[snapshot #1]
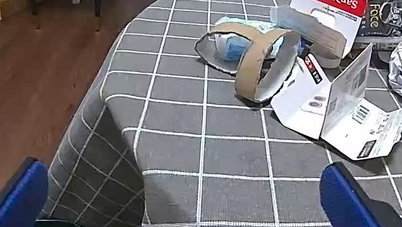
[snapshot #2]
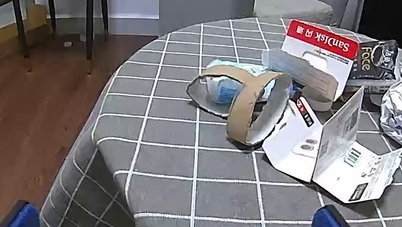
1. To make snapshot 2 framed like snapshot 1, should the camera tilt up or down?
down
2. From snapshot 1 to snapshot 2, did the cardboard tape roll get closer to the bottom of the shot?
yes
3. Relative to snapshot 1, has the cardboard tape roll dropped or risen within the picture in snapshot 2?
dropped
